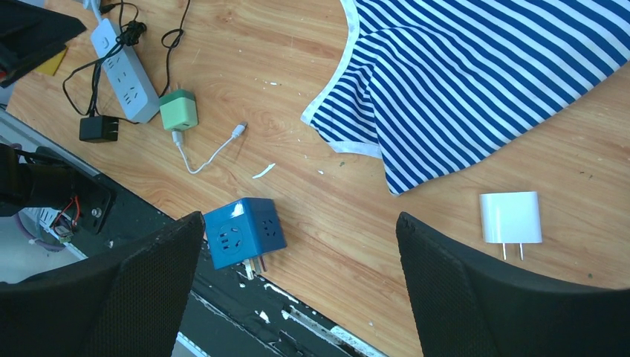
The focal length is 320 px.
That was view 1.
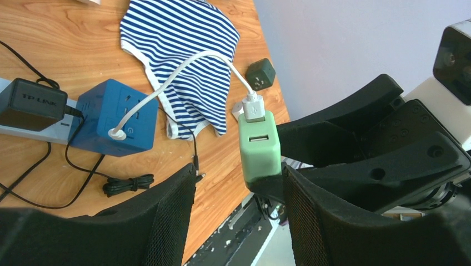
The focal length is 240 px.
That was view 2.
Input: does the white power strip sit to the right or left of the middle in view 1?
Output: left
